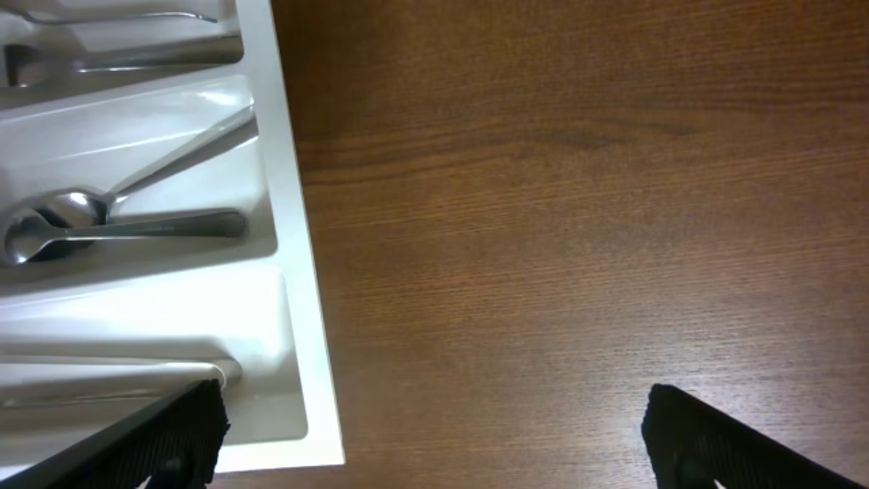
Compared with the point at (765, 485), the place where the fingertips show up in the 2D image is higher.
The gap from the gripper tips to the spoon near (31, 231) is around 34.2 cm.
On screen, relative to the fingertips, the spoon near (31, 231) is higher.
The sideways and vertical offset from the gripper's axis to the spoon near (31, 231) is 27.4 cm to the left and 4.6 cm down.
